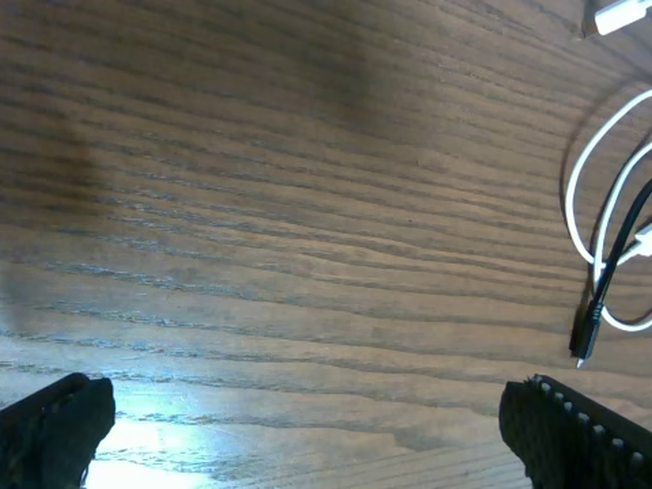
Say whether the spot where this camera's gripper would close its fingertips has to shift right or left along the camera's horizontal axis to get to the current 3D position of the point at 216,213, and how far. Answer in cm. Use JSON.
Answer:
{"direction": "left", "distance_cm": 3.1}

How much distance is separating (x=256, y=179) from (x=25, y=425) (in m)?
0.10

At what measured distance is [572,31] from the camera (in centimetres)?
19.9

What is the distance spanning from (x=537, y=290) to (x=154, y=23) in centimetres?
19.9

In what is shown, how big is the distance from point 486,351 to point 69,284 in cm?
17.7

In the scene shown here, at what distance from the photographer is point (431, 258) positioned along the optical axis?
186 mm

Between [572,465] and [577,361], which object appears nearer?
[572,465]

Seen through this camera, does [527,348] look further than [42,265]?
Yes

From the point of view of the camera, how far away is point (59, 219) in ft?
0.41

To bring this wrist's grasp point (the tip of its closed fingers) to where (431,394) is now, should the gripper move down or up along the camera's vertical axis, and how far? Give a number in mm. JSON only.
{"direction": "down", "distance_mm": 34}

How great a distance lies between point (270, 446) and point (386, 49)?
0.506 ft

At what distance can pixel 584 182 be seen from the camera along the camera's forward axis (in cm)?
22.0

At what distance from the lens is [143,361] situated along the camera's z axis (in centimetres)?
14.1

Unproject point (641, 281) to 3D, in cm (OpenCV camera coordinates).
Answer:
(18.0, 2.1, 25.6)

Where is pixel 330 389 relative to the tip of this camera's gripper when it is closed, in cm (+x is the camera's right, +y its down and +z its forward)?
(0.6, 2.4, 8.1)

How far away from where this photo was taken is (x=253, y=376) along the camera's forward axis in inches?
6.29

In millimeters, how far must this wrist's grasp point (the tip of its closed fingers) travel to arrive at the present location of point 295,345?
70

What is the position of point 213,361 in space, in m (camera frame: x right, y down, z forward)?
(-0.039, 0.041, 0.152)

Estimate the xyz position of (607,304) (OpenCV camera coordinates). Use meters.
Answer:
(0.154, 0.033, 0.246)

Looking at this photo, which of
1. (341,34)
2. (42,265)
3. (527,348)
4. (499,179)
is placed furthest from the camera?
(527,348)

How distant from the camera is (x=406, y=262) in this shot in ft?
0.59

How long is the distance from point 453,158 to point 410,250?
41 mm

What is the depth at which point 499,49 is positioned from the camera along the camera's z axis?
18.3 cm

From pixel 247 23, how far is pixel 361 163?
6.1 cm

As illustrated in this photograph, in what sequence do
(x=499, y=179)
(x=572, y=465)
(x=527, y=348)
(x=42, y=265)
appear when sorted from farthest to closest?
(x=527, y=348), (x=499, y=179), (x=42, y=265), (x=572, y=465)

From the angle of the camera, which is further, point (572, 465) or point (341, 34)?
point (341, 34)

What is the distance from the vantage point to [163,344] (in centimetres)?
14.3
